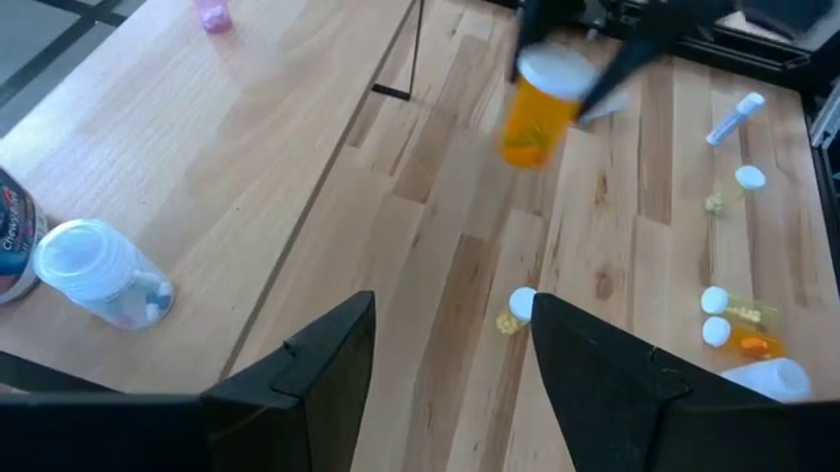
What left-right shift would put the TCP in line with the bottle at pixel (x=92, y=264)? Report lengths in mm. Looks like 148 mm left.
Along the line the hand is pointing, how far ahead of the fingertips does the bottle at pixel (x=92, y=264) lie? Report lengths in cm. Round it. Around 6 cm to go.
